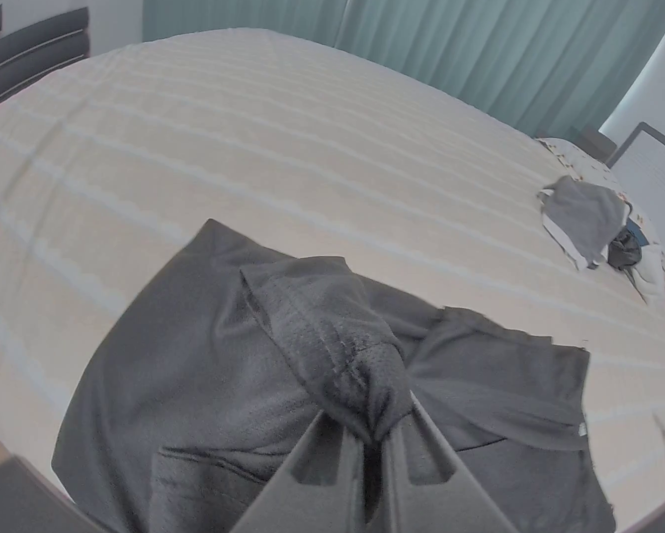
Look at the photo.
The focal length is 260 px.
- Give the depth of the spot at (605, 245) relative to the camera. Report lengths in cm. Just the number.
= 31.5
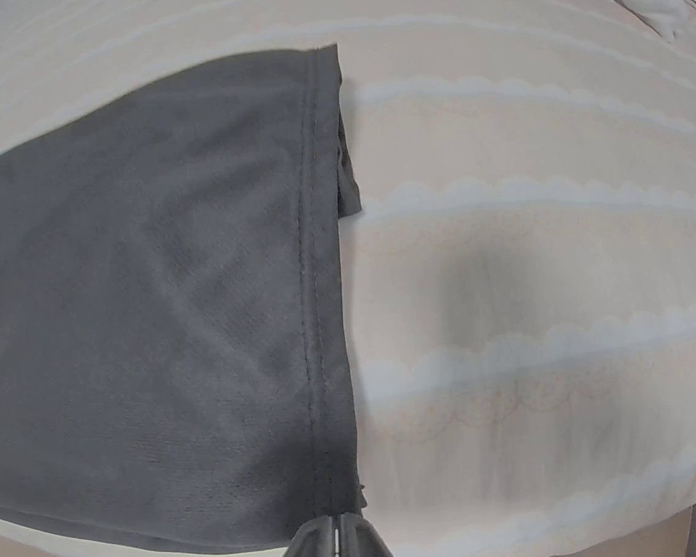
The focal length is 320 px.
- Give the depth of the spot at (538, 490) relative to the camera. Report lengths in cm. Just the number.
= 10.4
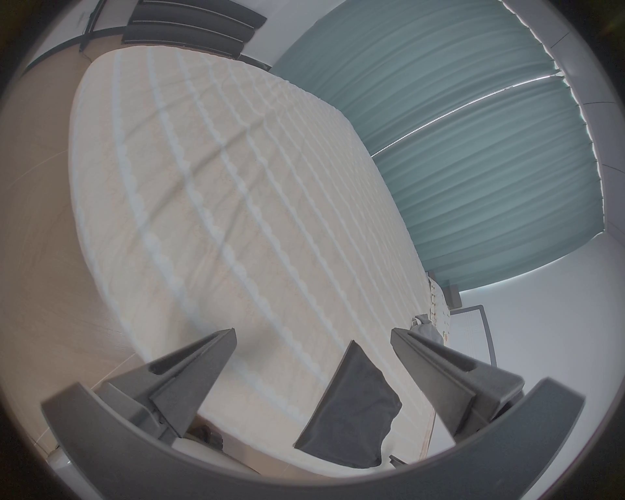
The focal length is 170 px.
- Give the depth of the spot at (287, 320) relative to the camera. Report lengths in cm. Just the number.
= 23.8
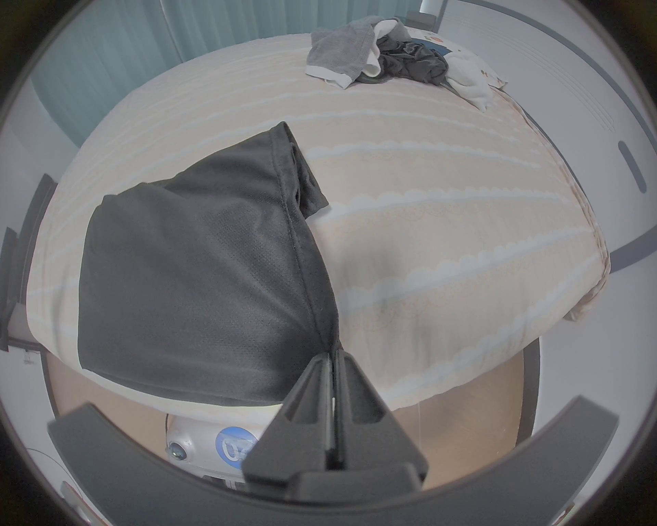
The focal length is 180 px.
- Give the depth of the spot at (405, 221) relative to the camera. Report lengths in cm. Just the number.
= 14.8
